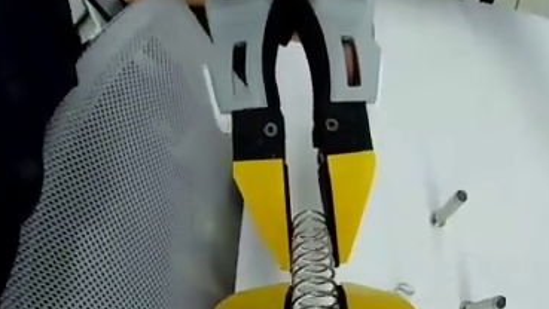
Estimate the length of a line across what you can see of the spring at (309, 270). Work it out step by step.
Actual span ≈ 1.7 cm
Edge pixels: (290, 270), (334, 270)
Span in the image = 334 − 290 = 44 px
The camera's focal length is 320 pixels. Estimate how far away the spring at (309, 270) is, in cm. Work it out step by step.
Distance = focal length × actual span / span in the image = 320 × 1.7 / 44 = 12.4 cm
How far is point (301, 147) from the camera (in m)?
0.33
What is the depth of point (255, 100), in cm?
13.4
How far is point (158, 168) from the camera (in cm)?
23.6
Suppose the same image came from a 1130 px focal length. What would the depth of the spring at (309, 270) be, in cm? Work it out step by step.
Distance = focal length × actual span / span in the image = 1130 × 1.7 / 44 = 43.7 cm
